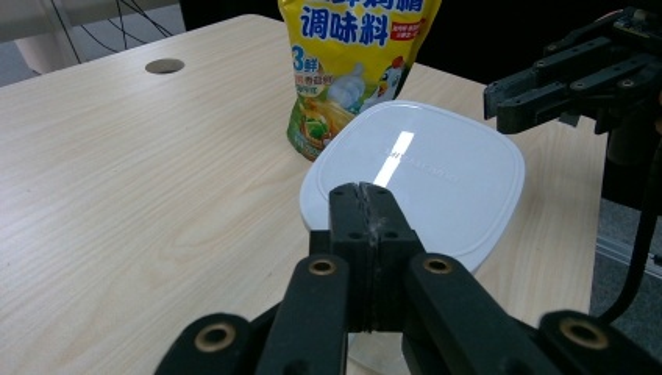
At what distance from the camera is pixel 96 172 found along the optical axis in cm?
28.8

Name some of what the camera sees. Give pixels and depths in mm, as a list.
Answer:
- pouch [352,63]: 269 mm
- lid [436,167]: 134 mm

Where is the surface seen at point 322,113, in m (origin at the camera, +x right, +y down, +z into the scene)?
(-0.008, -0.065, 0.296)

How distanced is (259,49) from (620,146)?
454mm

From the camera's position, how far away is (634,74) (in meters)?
0.210

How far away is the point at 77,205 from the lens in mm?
261

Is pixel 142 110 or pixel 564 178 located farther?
pixel 142 110

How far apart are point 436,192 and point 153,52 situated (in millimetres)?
495

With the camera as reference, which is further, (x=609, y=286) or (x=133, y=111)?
(x=609, y=286)

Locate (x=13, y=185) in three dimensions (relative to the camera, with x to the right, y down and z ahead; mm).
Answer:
(-256, -2, 270)

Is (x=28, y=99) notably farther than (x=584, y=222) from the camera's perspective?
Yes

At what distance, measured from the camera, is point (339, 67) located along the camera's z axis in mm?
272

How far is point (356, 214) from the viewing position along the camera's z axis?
0.093 m

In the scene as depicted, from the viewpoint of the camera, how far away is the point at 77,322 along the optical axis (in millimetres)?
196

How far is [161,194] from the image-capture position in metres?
0.277

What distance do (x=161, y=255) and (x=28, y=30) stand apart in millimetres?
1461

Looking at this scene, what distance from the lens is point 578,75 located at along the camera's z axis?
0.241m

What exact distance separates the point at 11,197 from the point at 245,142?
0.187 meters
